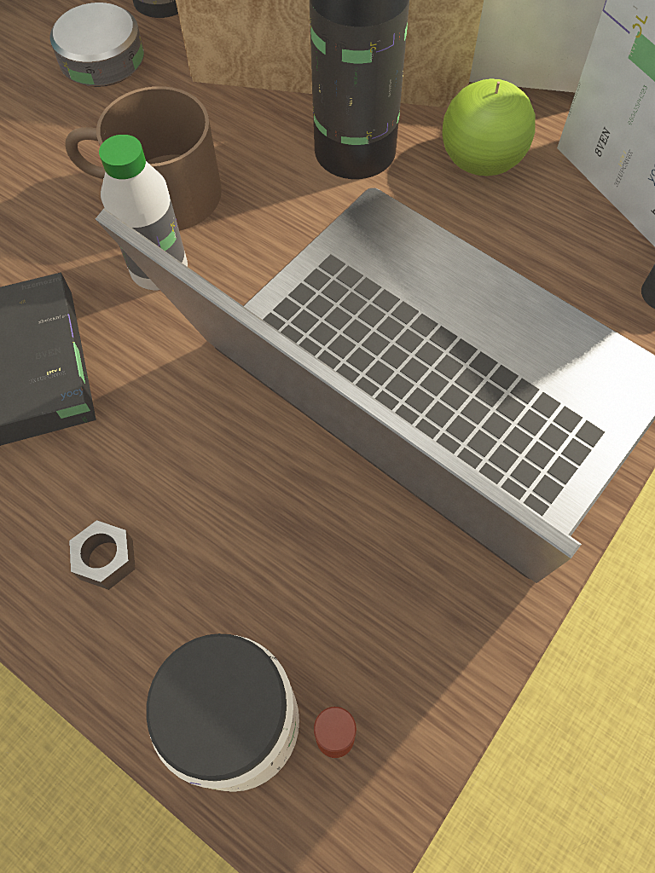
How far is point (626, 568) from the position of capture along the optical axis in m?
1.22

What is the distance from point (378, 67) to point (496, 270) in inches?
7.25

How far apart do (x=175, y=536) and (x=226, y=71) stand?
465mm

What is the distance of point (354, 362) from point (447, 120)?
0.24 meters

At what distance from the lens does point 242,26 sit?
68.9 centimetres

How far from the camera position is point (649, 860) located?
103.9cm

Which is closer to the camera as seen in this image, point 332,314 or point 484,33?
point 332,314

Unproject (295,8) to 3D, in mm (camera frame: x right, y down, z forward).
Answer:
(-28, -374, 666)

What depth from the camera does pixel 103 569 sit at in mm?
512

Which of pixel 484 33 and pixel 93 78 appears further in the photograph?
pixel 93 78

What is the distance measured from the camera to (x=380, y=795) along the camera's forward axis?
1.535 feet

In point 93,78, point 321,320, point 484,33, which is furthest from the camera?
point 93,78

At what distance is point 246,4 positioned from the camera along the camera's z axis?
2.197ft

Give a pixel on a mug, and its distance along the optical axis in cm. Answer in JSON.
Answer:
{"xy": [163, 140], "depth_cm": 68.7}

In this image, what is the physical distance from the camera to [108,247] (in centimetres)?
66.1

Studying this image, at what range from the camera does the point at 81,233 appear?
66.8 cm

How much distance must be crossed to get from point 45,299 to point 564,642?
92.0 centimetres

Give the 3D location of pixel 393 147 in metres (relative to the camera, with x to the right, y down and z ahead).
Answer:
(0.059, -0.260, 0.685)

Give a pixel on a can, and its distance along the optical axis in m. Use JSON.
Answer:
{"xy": [97, 44], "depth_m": 0.725}
